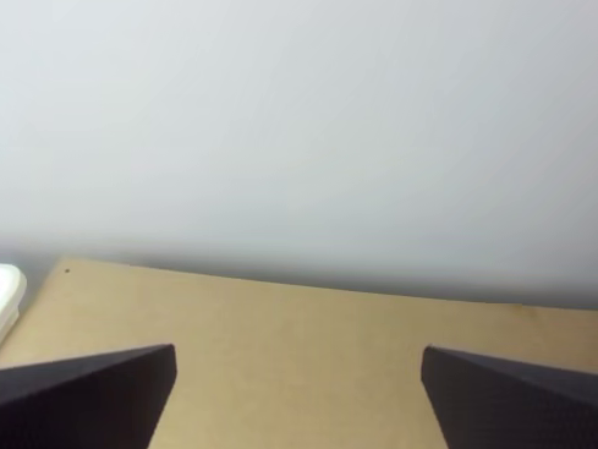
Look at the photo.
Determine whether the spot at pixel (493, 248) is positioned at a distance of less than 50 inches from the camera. yes
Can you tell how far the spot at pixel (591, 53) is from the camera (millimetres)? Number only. 406
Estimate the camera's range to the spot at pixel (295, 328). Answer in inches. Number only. 17.0
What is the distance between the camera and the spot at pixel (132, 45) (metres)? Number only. 0.483
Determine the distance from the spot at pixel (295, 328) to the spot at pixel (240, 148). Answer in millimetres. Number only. 244
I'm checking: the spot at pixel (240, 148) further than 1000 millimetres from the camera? no
